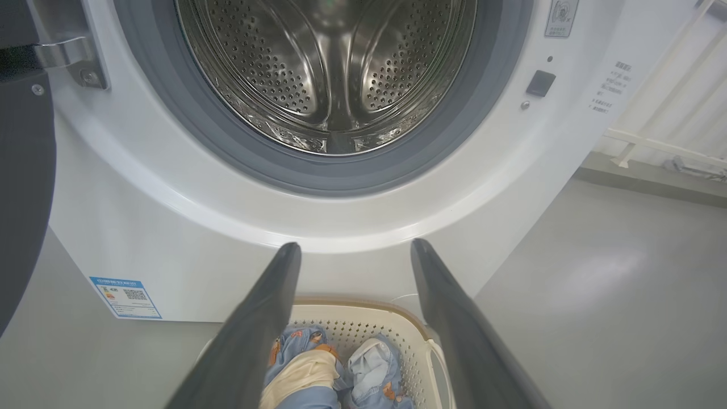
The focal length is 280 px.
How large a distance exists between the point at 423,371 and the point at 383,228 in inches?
8.40

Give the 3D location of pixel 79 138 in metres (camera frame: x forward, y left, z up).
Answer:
(0.240, 0.260, 0.075)

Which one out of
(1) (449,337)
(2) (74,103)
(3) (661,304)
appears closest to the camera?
(1) (449,337)

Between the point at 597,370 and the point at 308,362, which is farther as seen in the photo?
the point at 597,370

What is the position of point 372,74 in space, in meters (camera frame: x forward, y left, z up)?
(0.568, -0.016, 0.300)

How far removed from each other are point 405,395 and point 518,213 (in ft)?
1.010

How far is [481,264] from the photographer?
42.5 cm

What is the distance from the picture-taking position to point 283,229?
35.8cm

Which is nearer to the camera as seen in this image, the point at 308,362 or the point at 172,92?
the point at 172,92

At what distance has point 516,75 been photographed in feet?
0.865

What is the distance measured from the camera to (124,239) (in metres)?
0.320

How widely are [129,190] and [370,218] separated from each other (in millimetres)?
264

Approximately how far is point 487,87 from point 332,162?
18.1 cm

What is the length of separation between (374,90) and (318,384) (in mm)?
547

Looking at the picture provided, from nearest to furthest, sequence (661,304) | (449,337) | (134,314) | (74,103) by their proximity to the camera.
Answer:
(449,337), (74,103), (134,314), (661,304)

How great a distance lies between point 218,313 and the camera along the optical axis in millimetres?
443

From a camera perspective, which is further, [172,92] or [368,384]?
[368,384]

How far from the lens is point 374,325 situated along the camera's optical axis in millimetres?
445

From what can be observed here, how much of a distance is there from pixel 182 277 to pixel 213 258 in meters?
0.065

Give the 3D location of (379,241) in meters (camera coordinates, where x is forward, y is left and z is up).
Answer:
(0.375, -0.020, -0.029)

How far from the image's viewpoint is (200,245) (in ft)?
1.111

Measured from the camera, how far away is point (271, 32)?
499mm

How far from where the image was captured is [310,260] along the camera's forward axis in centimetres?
37.7
